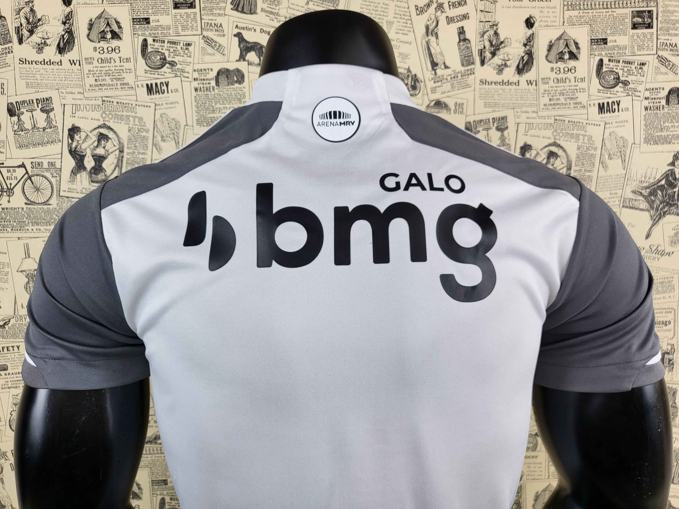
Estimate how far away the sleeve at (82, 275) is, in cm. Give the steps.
Opposite edges: (80, 198), (130, 383)
True size ≈ 19.0 cm
Size in pixels = √((130 - 80)² + (383 - 198)²) = 192 px
Focal length ≈ 510 px
Depth = focal length × true size / size in pixels = 510 × 19.0 / 192 = 50.5 cm
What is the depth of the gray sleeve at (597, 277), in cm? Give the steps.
Opposite edges: (585, 187), (551, 388)
True size ≈ 19.9 cm
Size in pixels = √((585 - 551)² + (388 - 187)²) = 204 px
Depth = focal length × true size / size in pixels = 510 × 19.9 / 204 = 49.8 cm
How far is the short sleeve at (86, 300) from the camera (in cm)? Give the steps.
Opposite edges: (74, 203), (124, 385)
True size ≈ 18.7 cm
Size in pixels = √((124 - 74)² + (385 - 203)²) = 189 px
Depth = focal length × true size / size in pixels = 510 × 18.7 / 189 = 50.5 cm
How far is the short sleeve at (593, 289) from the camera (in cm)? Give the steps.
Opposite edges: (588, 190), (553, 388)
True size ≈ 19.7 cm
Size in pixels = √((588 - 553)² + (388 - 190)²) = 201 px
Depth = focal length × true size / size in pixels = 510 × 19.7 / 201 = 50.0 cm
